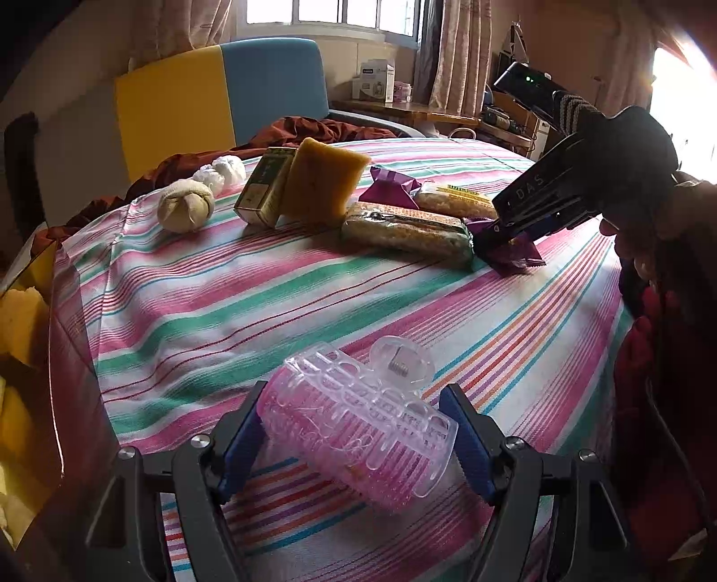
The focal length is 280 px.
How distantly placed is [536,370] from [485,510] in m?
0.086

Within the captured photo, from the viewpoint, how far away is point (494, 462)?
0.065 meters

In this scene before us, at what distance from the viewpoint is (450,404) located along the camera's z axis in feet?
0.326

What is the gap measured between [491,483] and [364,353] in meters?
0.092

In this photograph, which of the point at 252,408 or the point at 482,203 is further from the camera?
the point at 482,203

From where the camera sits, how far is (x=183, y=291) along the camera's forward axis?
0.530 ft

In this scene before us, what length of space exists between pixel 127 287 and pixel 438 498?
0.244 m

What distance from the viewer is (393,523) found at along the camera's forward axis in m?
0.086

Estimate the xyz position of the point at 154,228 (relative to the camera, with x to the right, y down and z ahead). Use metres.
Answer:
(-0.224, -0.094, 0.235)

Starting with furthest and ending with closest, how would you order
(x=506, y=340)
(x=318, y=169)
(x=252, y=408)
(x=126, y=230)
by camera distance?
(x=126, y=230) → (x=318, y=169) → (x=506, y=340) → (x=252, y=408)

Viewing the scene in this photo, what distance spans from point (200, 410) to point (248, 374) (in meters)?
0.031

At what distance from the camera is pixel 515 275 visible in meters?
0.195

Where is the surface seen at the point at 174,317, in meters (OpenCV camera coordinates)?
(-0.113, 0.003, 0.143)

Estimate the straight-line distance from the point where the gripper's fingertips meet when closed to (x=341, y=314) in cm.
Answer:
4.5

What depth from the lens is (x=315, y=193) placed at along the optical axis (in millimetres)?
209

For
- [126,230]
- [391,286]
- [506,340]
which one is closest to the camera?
[506,340]

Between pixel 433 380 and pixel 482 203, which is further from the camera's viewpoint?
pixel 482 203

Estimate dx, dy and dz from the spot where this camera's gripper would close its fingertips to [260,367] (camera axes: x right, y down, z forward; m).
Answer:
(-0.048, -0.008, -0.001)

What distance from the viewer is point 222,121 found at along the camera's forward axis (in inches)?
25.71

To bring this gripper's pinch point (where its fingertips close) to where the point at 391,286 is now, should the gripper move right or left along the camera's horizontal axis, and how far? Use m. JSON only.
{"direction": "right", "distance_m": 0.023}

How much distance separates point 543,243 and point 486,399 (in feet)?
0.696

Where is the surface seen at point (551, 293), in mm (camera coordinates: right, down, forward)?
(158, -16, 183)

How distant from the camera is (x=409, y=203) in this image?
24.4cm

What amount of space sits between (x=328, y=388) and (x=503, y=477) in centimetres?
6.3

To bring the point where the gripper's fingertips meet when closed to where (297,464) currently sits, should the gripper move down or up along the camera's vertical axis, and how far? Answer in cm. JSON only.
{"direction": "down", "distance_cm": 2.8}

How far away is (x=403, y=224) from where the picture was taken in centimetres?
20.4

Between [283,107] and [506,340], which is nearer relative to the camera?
[506,340]
